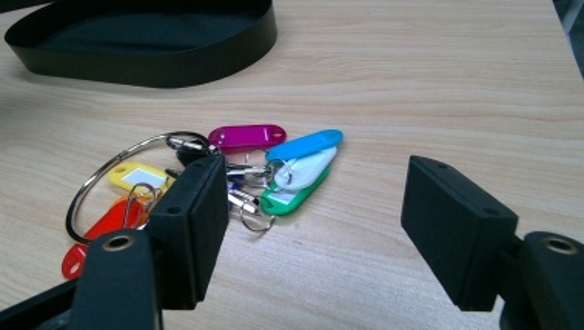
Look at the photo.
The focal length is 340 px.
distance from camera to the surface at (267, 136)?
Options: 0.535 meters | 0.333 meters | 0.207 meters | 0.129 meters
0.207 meters

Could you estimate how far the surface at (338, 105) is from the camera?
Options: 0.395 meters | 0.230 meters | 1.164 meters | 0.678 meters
0.230 meters

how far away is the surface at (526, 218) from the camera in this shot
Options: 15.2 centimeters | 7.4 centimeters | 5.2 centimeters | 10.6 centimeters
15.2 centimeters

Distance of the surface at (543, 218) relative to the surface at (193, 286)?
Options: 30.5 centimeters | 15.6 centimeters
15.6 centimeters

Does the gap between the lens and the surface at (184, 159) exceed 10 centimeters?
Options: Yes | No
Yes

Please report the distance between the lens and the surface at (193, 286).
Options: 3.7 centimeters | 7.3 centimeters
7.3 centimeters

